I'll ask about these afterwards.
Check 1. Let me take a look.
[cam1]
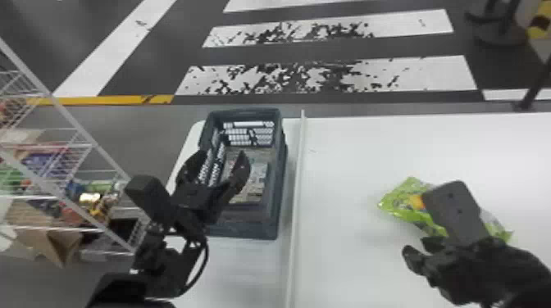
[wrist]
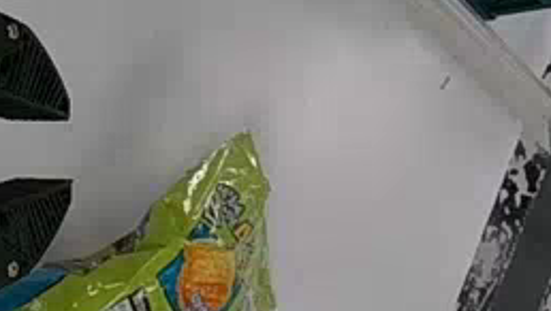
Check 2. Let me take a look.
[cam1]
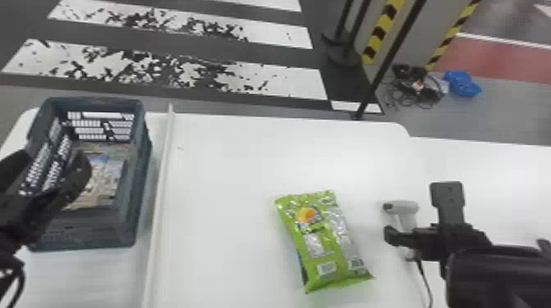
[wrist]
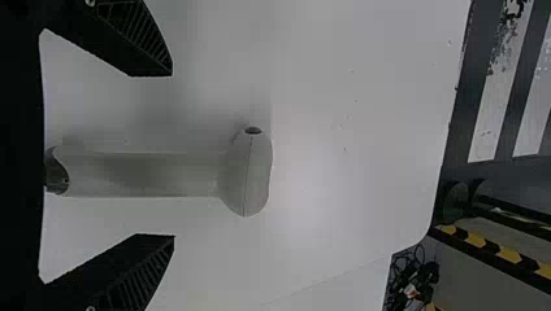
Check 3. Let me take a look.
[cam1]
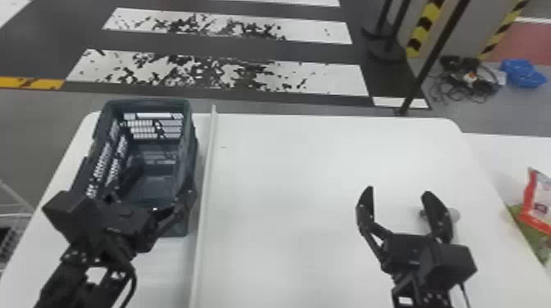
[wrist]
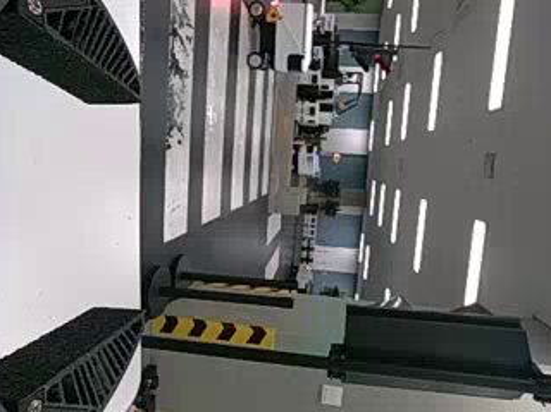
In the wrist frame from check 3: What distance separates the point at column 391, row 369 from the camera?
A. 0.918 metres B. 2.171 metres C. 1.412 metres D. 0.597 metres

C

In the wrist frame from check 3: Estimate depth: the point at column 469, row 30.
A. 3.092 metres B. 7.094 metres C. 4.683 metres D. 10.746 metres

C

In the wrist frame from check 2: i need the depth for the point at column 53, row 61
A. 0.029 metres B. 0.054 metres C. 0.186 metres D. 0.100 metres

C

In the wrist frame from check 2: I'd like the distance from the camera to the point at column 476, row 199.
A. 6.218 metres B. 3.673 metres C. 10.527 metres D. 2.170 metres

D

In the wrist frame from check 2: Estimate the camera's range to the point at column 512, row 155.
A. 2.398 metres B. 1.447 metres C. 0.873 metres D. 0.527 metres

A

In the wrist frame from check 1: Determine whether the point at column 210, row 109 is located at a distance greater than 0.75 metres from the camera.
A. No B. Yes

A

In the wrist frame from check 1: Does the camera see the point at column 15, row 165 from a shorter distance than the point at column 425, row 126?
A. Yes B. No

A

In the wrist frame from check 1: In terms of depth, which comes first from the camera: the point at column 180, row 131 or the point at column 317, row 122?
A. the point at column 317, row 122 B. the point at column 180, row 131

B

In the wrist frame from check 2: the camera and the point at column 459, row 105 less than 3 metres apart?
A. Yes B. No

A

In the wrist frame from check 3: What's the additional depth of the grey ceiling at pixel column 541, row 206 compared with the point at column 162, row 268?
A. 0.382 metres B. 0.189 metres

A

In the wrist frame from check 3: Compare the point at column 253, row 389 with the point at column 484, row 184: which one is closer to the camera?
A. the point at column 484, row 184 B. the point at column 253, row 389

B

